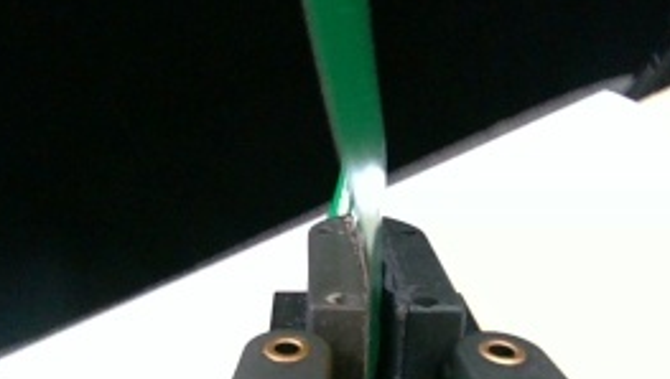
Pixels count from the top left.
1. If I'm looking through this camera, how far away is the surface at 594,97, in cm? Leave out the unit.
43.5
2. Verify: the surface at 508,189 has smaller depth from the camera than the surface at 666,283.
No
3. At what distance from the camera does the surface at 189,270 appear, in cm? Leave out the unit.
101.5
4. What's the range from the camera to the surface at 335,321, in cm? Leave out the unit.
7.6
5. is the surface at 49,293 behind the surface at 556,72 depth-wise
No
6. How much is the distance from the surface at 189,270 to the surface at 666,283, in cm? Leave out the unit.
85.8
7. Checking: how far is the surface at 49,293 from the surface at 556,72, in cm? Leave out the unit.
106.8
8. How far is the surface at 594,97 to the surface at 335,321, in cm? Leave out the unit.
41.9
